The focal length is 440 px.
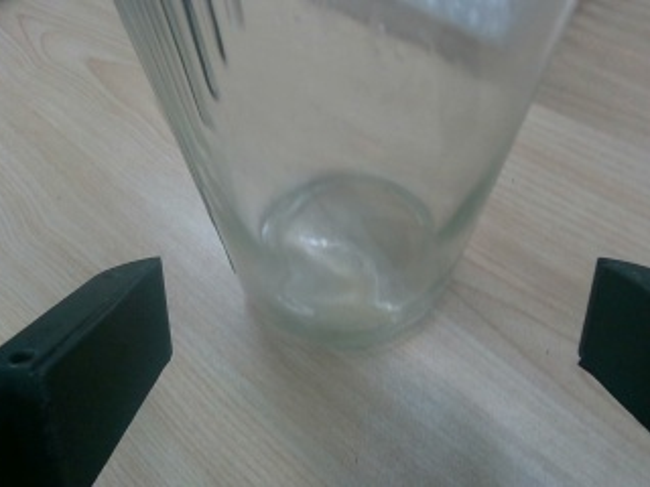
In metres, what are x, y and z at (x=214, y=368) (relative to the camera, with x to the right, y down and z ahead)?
(-0.038, 0.043, 0.151)

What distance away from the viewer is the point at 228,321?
160mm

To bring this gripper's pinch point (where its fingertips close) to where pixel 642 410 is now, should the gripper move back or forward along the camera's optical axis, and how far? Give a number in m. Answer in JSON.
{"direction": "back", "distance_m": 0.037}

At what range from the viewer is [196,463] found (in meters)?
0.136

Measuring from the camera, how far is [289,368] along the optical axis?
0.150 meters

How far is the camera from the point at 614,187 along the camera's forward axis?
7.13 inches

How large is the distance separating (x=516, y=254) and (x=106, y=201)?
0.561 feet

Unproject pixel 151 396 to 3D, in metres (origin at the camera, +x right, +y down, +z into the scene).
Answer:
(-0.058, 0.051, 0.147)

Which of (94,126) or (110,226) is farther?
(94,126)

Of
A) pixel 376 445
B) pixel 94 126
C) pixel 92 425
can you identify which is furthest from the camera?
pixel 94 126

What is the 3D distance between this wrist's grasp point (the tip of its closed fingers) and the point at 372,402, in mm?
55

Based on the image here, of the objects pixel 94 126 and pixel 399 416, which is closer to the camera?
pixel 399 416

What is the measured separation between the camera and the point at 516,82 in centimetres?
21.3

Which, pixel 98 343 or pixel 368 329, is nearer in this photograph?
pixel 98 343

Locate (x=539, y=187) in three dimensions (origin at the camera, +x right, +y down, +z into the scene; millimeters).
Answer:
(90, -23, 183)

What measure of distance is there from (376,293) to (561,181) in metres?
0.095

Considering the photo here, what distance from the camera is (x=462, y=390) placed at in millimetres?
143

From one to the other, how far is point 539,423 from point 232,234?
0.410 ft

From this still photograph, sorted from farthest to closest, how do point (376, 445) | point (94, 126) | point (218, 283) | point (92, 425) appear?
point (94, 126), point (218, 283), point (376, 445), point (92, 425)

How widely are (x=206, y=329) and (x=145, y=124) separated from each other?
114 mm

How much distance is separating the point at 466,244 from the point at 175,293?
0.370 ft

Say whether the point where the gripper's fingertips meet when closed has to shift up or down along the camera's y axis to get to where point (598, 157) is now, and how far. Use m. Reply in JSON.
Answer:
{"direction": "up", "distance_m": 0.044}

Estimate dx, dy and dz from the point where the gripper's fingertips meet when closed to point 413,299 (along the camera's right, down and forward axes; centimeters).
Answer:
(2.1, 1.4, 4.8)

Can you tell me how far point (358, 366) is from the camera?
14.9cm

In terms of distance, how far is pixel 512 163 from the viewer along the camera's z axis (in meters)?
0.190

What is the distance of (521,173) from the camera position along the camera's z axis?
18.7 cm

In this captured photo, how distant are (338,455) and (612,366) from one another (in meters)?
0.085
